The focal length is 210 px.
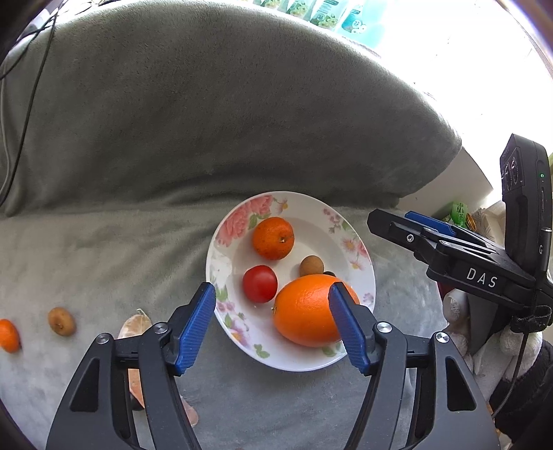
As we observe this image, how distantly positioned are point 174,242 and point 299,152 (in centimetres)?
15.8

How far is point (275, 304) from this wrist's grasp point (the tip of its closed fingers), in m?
0.046

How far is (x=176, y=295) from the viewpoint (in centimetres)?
17.0

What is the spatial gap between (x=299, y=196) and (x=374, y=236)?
145 millimetres

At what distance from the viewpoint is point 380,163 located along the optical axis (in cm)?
25.2

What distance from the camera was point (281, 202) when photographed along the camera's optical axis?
22.7 centimetres

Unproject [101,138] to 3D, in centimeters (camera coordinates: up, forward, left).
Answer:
(8.2, 13.2, 15.5)

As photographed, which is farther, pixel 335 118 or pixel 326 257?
pixel 326 257

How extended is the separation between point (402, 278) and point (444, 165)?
21.7cm

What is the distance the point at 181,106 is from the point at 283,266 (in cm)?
18.0

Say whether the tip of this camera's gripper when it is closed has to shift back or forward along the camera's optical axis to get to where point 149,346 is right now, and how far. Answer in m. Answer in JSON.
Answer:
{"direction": "back", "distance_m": 0.071}

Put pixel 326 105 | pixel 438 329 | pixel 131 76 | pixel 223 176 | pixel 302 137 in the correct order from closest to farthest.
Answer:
1. pixel 131 76
2. pixel 326 105
3. pixel 302 137
4. pixel 223 176
5. pixel 438 329

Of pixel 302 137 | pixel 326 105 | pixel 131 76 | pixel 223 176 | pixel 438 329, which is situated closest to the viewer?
pixel 131 76

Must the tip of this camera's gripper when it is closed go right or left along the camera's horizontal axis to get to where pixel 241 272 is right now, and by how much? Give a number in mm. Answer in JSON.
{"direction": "left", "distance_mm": 28}

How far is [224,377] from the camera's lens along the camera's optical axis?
15.1cm

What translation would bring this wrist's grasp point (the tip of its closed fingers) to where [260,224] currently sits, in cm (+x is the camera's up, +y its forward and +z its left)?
(4.0, 7.1, 1.1)

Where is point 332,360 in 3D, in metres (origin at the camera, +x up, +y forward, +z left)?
(-0.119, 0.163, -0.055)

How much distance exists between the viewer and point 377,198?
0.333 metres

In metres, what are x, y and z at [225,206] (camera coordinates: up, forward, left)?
(0.026, 0.237, 0.054)

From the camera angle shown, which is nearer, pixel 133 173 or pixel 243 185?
pixel 133 173

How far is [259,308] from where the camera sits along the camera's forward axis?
18.5cm

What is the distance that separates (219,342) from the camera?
0.166m

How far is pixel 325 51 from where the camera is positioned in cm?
11.8

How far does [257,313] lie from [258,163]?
0.151m

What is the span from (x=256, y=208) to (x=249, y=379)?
16.7cm

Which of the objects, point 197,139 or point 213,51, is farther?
point 197,139

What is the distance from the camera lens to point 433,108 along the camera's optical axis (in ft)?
0.601
